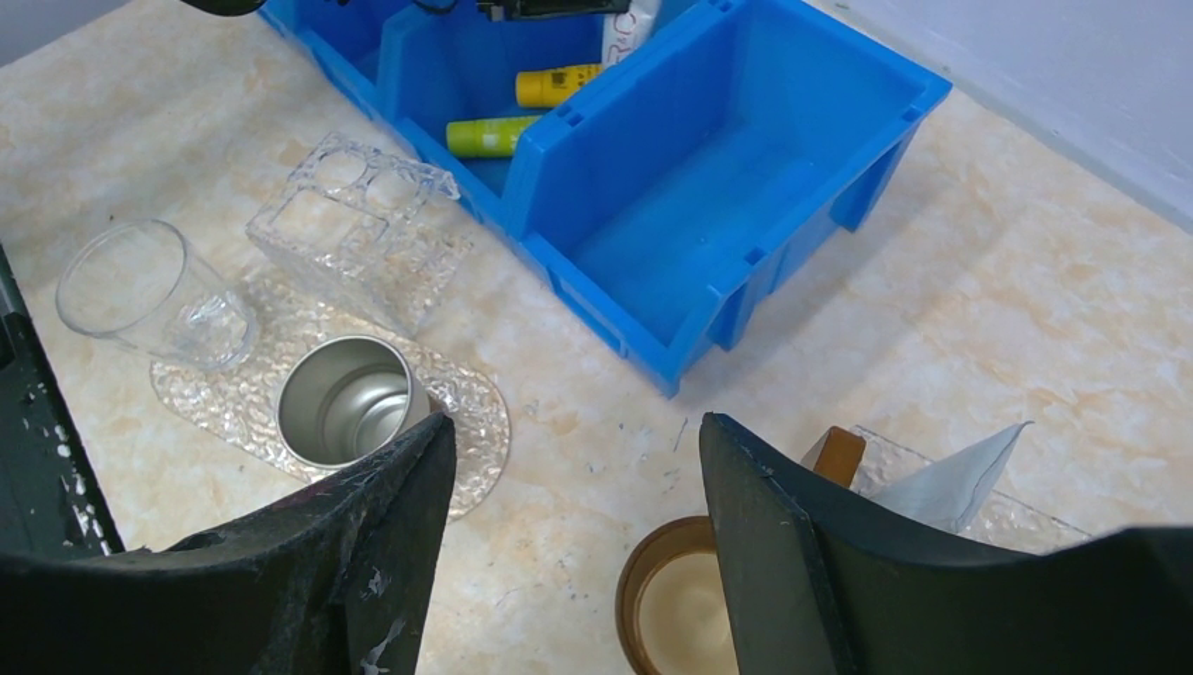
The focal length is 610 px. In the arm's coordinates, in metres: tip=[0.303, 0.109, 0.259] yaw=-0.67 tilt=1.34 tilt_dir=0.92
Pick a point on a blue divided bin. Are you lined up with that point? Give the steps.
Blue divided bin: at (677, 186)
Spot straight below the gripper: (612, 557)
Gap right in the image ≈ 0.054 m
Gap up in the image ≈ 0.273 m
Image right, in the arm's axes = (cos(yaw), sin(yaw)) = (cos(-0.67), sin(-0.67)) = (0.784, -0.621)
Image up, in the arm's axes = (-sin(yaw), cos(yaw)) = (0.621, 0.784)
Move = gap right · image right + gap up · image up = 0.054 · (0.784, -0.621) + 0.273 · (0.621, 0.784) = (0.212, 0.180) m
New position = tip + move = (0.303, 0.109) + (0.212, 0.180) = (0.515, 0.289) m
Distance to move = √(0.212² + 0.180²) = 0.278 m
Lined up (within 0.02 m)? 0.278 ≥ 0.02, so no
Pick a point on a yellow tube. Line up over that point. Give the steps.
Yellow tube: at (545, 87)
Spot straight below the gripper: (612, 557)
Gap right in the image ≈ -0.049 m
Gap up in the image ≈ 0.360 m
Image right, in the arm's axes = (cos(yaw), sin(yaw)) = (cos(-0.67), sin(-0.67)) = (0.784, -0.621)
Image up, in the arm's axes = (-sin(yaw), cos(yaw)) = (0.621, 0.784)
Move = gap right · image right + gap up · image up = -0.049 · (0.784, -0.621) + 0.360 · (0.621, 0.784) = (0.185, 0.313) m
New position = tip + move = (0.303, 0.109) + (0.185, 0.313) = (0.488, 0.422) m
Distance to move = √(0.185² + 0.313²) = 0.364 m
Already lined up (within 0.02 m)? 0.364 ≥ 0.02, so no
